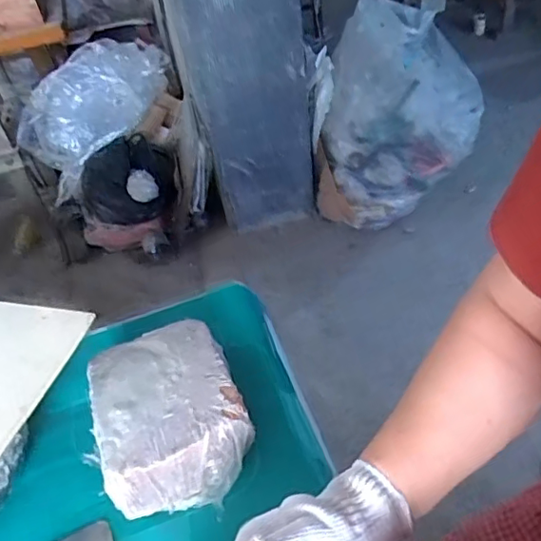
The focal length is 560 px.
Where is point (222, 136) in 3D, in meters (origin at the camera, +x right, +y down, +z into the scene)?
(-0.136, -0.380, 1.575)

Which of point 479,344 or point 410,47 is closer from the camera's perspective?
point 479,344

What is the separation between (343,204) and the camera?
5.418ft

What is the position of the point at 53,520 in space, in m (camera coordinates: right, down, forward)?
(-0.176, 0.204, 0.468)

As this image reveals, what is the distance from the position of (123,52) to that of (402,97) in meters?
1.036

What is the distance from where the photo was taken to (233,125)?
1.555 meters

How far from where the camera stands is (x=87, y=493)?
1.576 feet

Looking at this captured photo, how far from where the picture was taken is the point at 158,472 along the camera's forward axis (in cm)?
42.6

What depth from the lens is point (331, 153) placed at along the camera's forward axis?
158.4 centimetres

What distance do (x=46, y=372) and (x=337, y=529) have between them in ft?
0.916

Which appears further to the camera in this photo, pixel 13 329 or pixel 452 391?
pixel 13 329

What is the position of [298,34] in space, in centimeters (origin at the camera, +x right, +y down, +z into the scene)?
(7.0, -59.3, 138.6)

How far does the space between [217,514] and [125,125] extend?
169.9 centimetres

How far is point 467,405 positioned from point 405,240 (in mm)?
1265

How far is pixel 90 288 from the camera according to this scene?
182.3 cm

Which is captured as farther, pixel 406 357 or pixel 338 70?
pixel 338 70

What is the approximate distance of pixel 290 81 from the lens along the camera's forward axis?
4.861 feet

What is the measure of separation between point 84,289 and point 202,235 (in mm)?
427

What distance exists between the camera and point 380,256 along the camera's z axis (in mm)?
1565

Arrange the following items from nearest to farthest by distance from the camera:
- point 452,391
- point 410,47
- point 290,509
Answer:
point 290,509 → point 452,391 → point 410,47

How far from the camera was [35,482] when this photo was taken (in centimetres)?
49.2

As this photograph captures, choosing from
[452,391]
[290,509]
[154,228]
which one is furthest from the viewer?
[154,228]

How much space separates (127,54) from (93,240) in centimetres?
67.0
